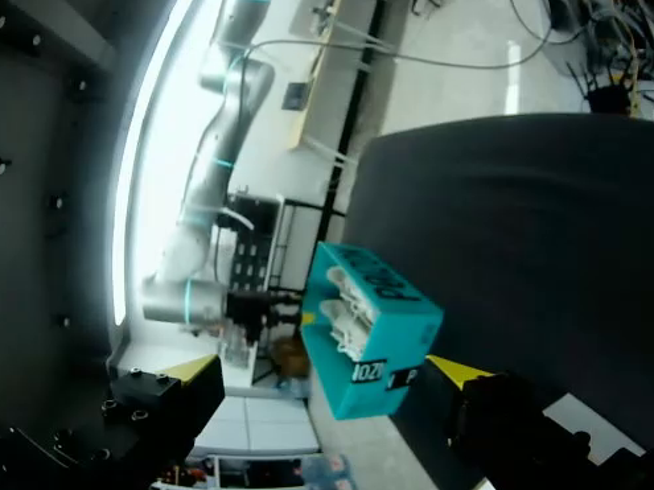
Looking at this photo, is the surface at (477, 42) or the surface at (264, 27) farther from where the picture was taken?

The surface at (264, 27).

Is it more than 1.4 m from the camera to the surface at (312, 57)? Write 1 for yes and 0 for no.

1

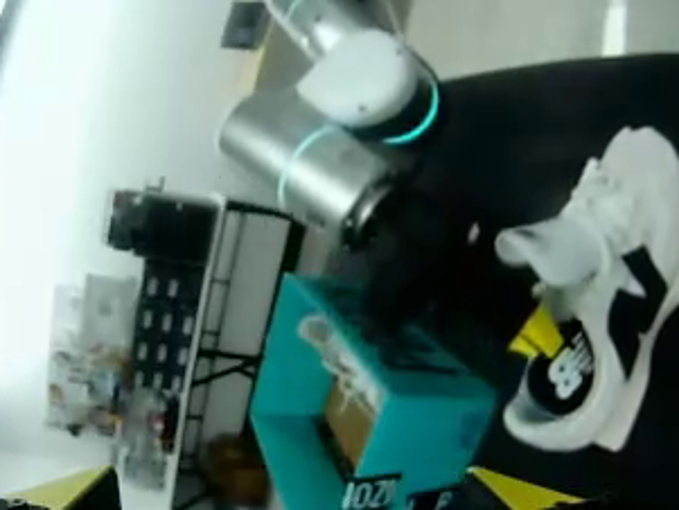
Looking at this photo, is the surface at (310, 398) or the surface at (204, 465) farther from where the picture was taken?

The surface at (204, 465).

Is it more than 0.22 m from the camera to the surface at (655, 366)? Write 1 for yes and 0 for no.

1

